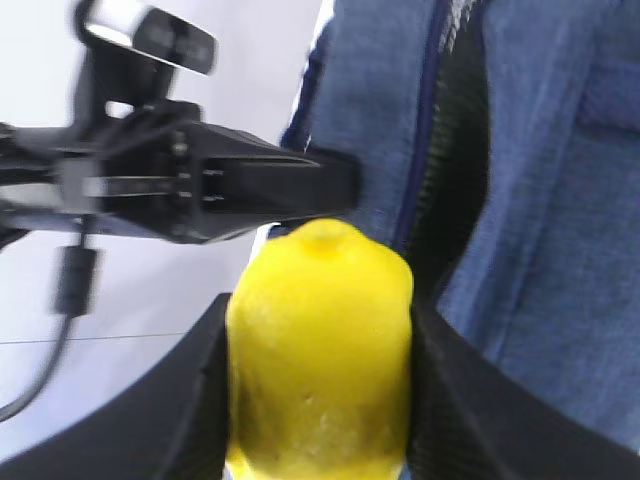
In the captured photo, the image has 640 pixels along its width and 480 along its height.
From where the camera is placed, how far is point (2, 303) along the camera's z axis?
821 mm

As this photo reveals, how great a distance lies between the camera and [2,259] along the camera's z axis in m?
0.80

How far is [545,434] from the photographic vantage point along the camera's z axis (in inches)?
2.55

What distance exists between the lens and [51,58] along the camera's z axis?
2.284 ft

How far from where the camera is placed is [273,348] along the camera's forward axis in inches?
3.92

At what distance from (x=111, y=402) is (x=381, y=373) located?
0.165 feet

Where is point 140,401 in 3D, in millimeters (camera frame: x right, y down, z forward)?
(-27, 27, 74)

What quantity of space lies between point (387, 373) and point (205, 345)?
0.04m

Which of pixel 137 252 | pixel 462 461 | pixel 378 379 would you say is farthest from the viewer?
pixel 137 252

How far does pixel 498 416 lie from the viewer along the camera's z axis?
0.229 ft

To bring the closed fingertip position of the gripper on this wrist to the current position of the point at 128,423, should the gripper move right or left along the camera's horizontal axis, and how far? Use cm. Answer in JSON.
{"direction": "left", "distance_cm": 2.5}

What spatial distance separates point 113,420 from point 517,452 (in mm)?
53

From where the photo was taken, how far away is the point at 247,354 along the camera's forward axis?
0.332 ft

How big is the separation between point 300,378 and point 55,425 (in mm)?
1087

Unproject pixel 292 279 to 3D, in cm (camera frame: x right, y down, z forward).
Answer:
(-0.6, 1.2, 10.4)

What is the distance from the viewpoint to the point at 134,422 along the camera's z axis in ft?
0.22

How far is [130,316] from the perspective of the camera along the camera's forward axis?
1024mm

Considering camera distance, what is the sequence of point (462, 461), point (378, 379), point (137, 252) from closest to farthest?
point (462, 461), point (378, 379), point (137, 252)

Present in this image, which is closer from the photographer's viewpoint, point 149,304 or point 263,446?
point 263,446

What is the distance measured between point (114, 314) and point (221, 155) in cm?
91.9

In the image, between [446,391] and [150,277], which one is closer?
[446,391]

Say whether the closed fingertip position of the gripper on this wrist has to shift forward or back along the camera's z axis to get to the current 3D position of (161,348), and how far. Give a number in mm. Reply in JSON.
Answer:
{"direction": "forward", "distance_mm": 953}

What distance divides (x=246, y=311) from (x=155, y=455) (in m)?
0.04

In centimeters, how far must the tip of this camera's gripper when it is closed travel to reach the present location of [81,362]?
105.2

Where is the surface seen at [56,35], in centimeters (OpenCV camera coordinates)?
(-37.2, -26.1, 69.3)

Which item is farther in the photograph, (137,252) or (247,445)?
(137,252)

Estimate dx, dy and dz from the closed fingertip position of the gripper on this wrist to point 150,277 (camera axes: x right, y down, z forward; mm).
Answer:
(-349, 88, 884)
